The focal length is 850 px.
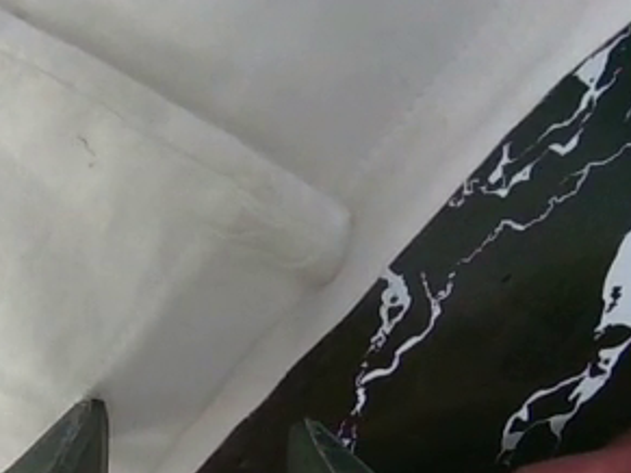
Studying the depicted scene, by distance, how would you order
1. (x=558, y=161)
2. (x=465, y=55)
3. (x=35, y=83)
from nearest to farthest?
(x=35, y=83)
(x=465, y=55)
(x=558, y=161)

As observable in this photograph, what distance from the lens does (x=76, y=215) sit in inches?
4.98

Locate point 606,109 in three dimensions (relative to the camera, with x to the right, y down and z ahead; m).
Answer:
(0.050, -0.022, 0.158)

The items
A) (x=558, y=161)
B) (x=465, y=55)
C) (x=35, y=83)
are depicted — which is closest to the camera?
(x=35, y=83)

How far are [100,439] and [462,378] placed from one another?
0.083 m

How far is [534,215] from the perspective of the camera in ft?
0.543

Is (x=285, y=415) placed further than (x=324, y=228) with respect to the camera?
Yes

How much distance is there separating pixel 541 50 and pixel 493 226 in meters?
0.034

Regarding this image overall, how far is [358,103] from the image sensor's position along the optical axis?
136 mm

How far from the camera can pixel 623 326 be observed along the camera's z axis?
0.635ft

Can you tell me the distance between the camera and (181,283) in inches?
5.51

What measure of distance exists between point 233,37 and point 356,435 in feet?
0.304

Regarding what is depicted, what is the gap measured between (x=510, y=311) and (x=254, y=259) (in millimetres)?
61

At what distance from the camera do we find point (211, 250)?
0.456 feet

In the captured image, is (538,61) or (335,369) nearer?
(538,61)

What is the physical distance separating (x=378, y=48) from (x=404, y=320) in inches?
2.22

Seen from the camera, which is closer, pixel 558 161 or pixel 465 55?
pixel 465 55

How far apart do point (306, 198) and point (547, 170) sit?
0.157 feet

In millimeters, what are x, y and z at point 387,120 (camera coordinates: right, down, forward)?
(11, -18, 139)

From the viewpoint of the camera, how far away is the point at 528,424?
0.200 metres

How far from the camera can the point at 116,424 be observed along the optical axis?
0.493 ft

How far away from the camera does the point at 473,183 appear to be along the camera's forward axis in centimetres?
15.5

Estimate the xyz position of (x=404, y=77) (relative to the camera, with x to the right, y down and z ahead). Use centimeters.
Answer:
(1.3, -2.4, 13.7)
